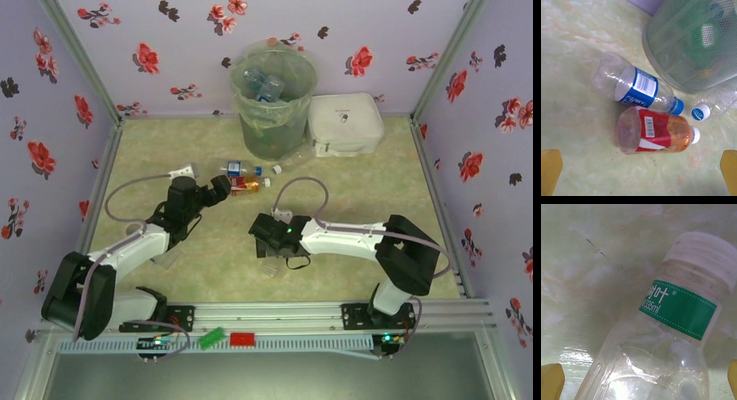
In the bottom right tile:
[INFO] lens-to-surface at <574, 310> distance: 12.9 centimeters
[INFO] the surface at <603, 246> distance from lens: 12.3 centimeters
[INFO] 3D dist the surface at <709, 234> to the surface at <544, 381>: 12.8 centimeters
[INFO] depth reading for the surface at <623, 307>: 12.6 centimeters
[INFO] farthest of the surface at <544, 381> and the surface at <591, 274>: The surface at <591, 274>
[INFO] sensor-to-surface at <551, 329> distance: 13.3 centimeters
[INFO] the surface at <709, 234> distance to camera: 11.5 centimeters
